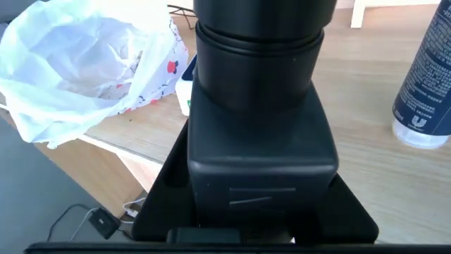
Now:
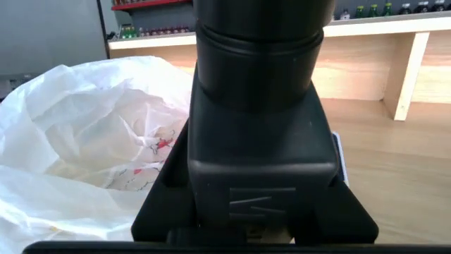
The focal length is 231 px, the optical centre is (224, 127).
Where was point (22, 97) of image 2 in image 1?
[14, 30]
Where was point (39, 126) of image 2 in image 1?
[38, 55]
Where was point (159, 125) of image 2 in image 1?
[140, 49]
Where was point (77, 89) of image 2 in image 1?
[59, 21]
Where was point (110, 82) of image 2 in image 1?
[84, 13]
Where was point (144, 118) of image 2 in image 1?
[123, 43]
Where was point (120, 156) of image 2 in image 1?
[110, 76]
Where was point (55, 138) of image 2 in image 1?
[53, 63]
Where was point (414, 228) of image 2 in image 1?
hidden
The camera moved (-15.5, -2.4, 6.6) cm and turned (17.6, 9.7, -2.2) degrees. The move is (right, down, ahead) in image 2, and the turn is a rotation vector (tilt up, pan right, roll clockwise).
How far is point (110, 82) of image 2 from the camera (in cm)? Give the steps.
In image 1: (84, 13)
Lens distortion: small
Without the rotation = (84, 13) rotated by (-17.6, -9.7, 2.2) degrees = (46, 78)
Disparity in x = 46 - 110 = -64 px
Pixels from centre = 46 - 224 = -178 px
Depth = (focal length * move right - pixels from centre * move ahead) / disparity = (231 * (-15.5) - (-178) * 6.6) / (-64) = (-3580.5 - (-1174.8)) / (-64) = -2405.7 / (-64) = 37.6 cm
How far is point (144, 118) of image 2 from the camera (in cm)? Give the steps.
In image 1: (123, 43)
Lens distortion: small
Without the rotation = (123, 43) rotated by (-17.6, -9.7, 2.2) degrees = (83, 109)
Disparity in x = 83 - 144 = -61 px
Pixels from centre = 83 - 224 = -141 px
Depth = (focal length * move right - pixels from centre * move ahead) / disparity = (231 * (-15.5) - (-141) * 6.6) / (-61) = (-3580.5 - (-930.6)) / (-61) = -2649.9 / (-61) = 43.4 cm
